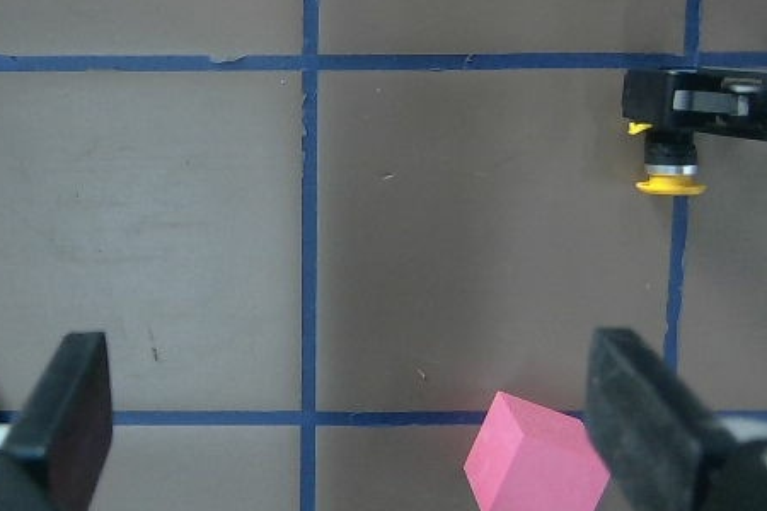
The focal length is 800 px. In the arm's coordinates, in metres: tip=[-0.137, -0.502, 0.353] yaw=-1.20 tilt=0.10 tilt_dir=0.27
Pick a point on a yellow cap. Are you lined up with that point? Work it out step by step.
Yellow cap: at (660, 186)
Going straight down, the gripper lands at: (316, 156)
Gap right in the picture ≈ 0.207 m
Gap up in the picture ≈ -0.017 m
Picture right, in the arm's axes = (cos(yaw), sin(yaw)) = (cos(-1.20), sin(-1.20)) = (0.362, -0.932)
Picture up, in the arm's axes = (-sin(yaw), cos(yaw)) = (0.932, 0.362)
Move = gap right × picture right + gap up × picture up = 0.207 × (0.362, -0.932) + (-0.017) × (0.932, 0.362) = (0.059, -0.199) m
Goal = tip + move = (-0.137, -0.502) + (0.059, -0.199) = (-0.078, -0.701) m
Length of the move = √(0.059² + (-0.199)²) = 0.208 m
Lined up (within 0.02 m)? 0.208 ≥ 0.02, so no
